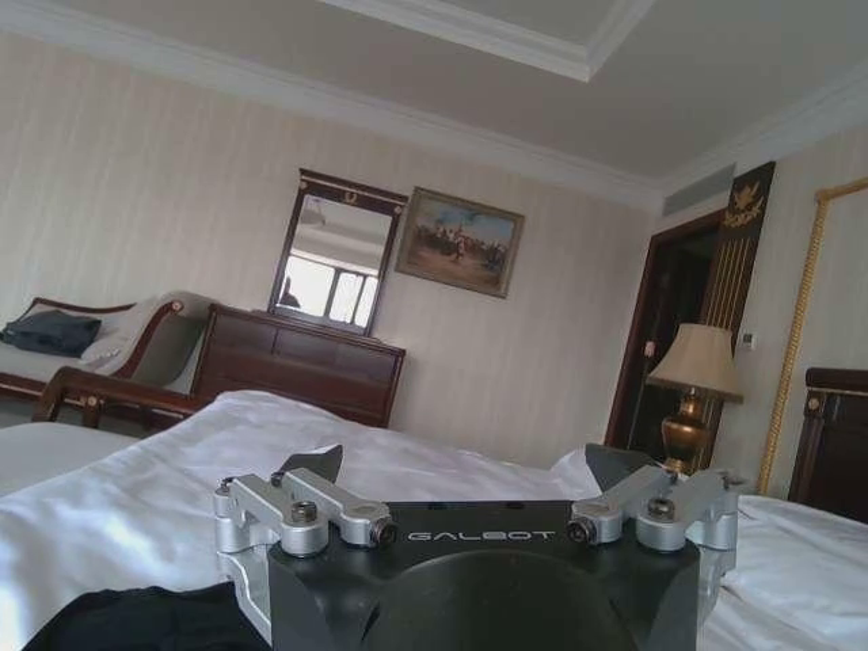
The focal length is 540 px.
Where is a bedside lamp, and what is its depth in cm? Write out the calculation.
Position in the image: (697, 366)
Endpoints: (683, 324), (704, 445)
Apparent size = √((704 − 683)² + (445 − 324)²) = 123 px
True size ≈ 56.9 cm
Depth = focal length × true size ÷ apparent size = 540 × 56.9 ÷ 123 = 249.8 cm
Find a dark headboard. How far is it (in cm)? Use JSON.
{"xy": [830, 475], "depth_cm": 192.5}
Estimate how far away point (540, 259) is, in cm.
380.0
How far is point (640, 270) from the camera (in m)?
3.882
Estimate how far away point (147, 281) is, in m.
3.490
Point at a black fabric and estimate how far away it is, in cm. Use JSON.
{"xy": [52, 331], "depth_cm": 288.7}
